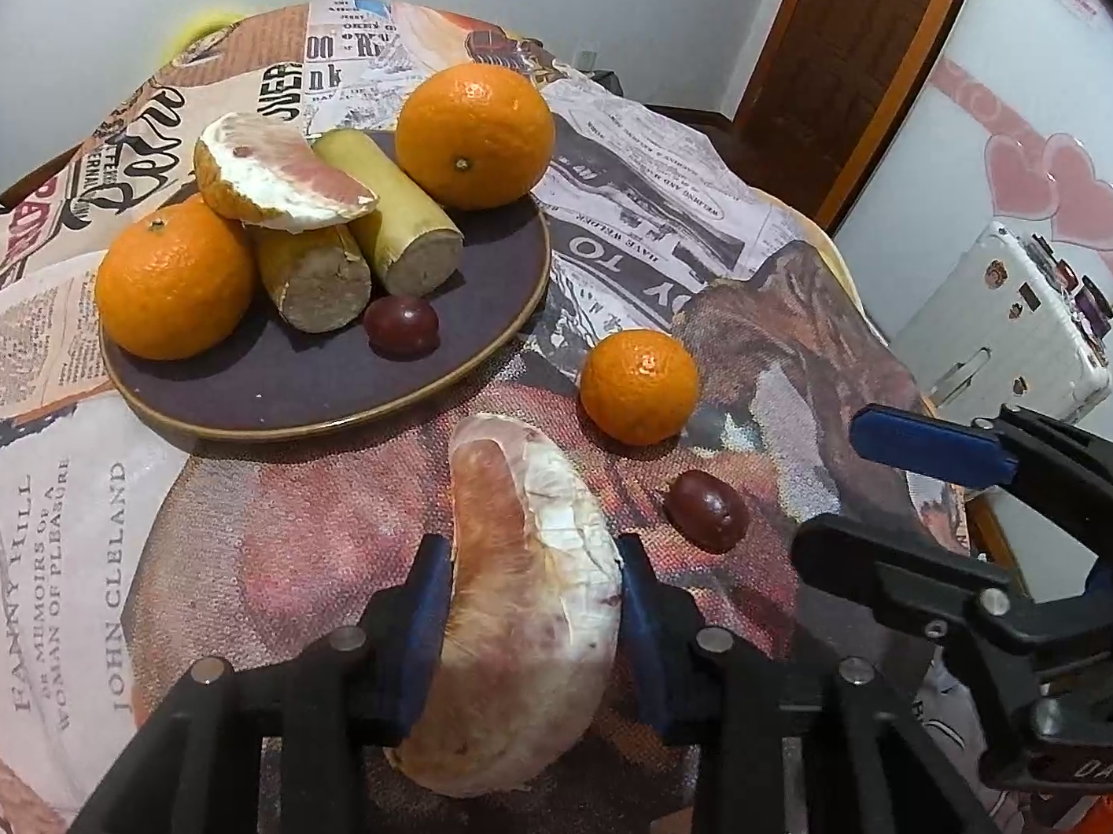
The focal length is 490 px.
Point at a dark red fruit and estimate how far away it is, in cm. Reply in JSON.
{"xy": [400, 326], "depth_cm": 15.0}
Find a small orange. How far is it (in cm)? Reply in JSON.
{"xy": [638, 387], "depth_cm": 13.8}
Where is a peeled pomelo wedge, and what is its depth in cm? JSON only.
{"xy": [525, 611], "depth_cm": 10.1}
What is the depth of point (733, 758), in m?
0.050
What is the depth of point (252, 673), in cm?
6.7
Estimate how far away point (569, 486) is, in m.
0.119
